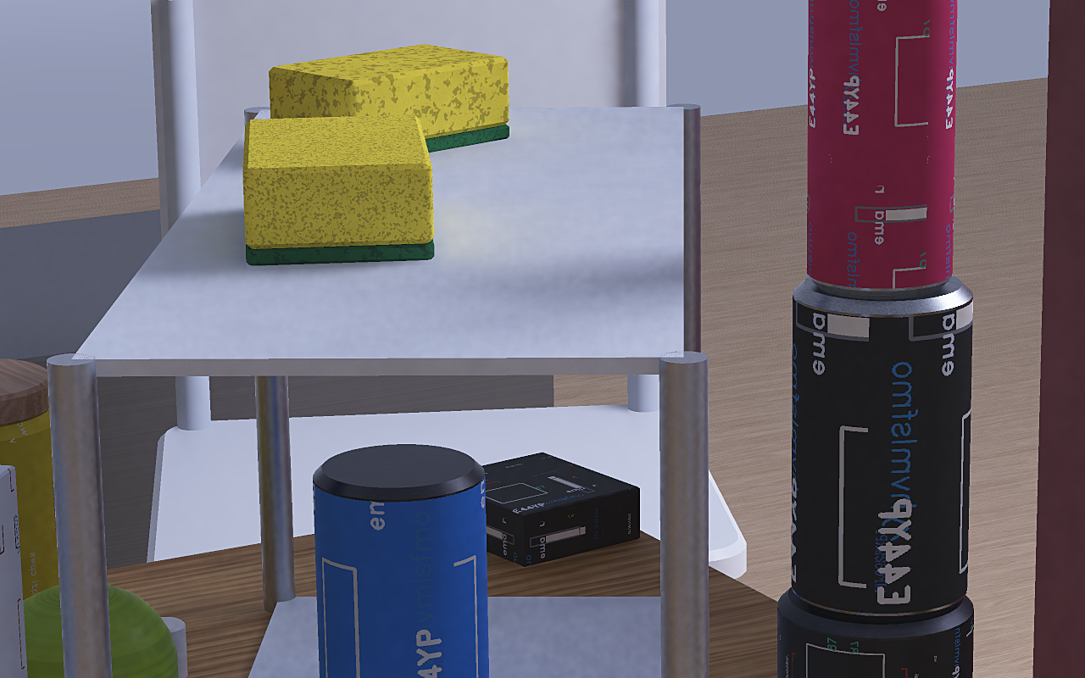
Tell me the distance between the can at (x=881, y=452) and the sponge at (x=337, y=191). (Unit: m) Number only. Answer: 0.22
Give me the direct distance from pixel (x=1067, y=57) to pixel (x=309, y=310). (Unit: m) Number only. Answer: 0.83
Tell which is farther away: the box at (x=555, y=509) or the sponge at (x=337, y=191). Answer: box
